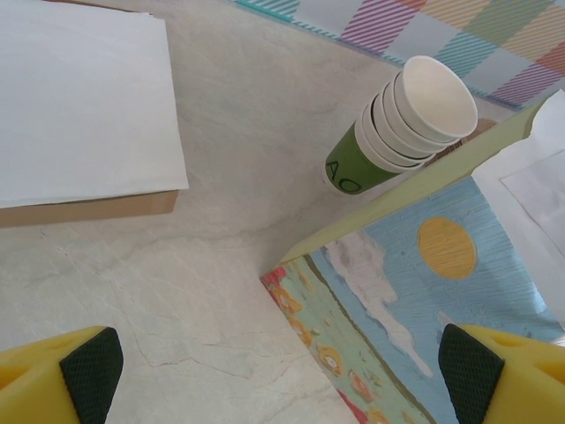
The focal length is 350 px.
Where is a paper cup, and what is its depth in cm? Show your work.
Location: (436, 105)
Edges: (403, 70), (467, 135)
Apparent size = √((467 - 403)² + (135 - 70)²) = 91 px
Physical size ≈ 8.1 cm
Depth = focal length · physical size / apparent size = 350 · 8.1 / 91 = 31.2 cm
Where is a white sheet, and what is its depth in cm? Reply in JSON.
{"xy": [89, 127], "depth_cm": 29.6}
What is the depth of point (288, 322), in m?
0.366
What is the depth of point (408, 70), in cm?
31.1
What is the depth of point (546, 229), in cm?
14.2
